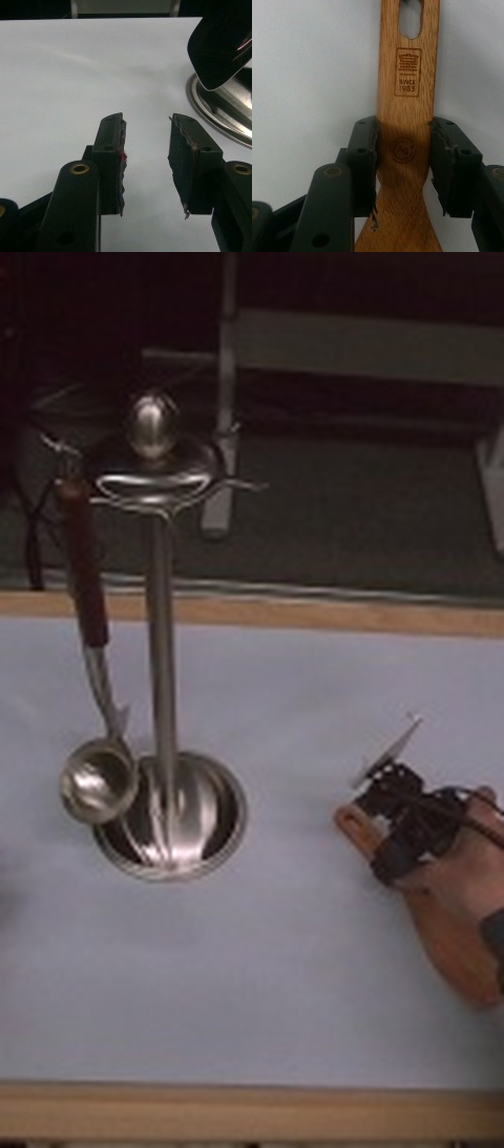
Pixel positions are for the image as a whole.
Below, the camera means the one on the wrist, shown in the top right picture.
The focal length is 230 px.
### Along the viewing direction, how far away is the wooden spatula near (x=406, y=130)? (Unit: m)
The wooden spatula near (x=406, y=130) sits about 0.090 m away.

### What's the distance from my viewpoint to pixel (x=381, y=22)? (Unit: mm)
91 mm, roughly.

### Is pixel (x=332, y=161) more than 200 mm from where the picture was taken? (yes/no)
No

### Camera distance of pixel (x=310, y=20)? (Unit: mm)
Close to 101 mm.

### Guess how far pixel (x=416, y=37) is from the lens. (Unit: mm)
About 85 mm from the camera.

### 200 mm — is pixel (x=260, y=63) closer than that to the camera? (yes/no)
Yes

